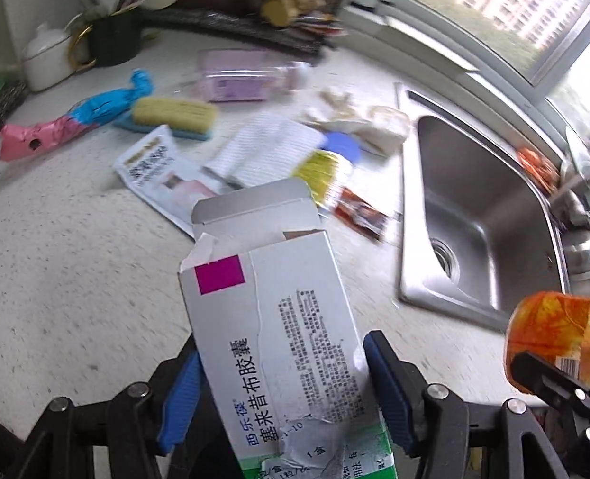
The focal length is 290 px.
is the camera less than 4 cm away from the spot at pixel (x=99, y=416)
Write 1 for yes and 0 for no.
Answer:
0
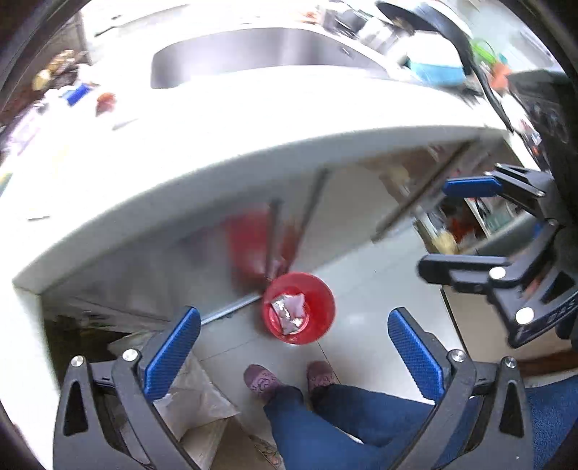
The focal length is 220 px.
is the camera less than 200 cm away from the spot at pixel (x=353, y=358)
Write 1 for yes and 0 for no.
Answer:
1
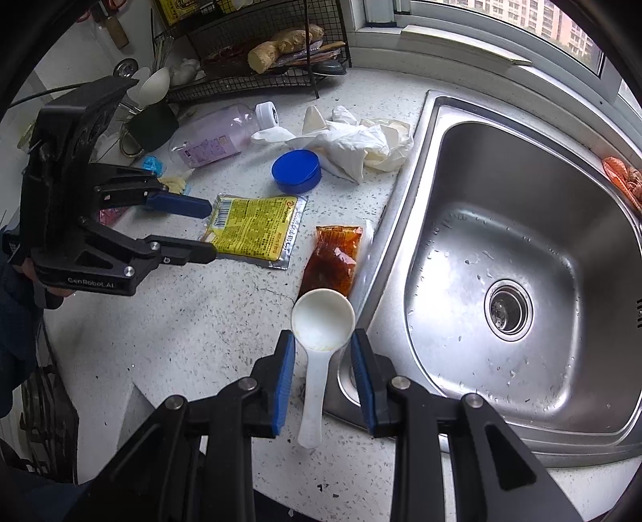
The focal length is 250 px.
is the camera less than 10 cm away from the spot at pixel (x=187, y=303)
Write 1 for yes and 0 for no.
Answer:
0
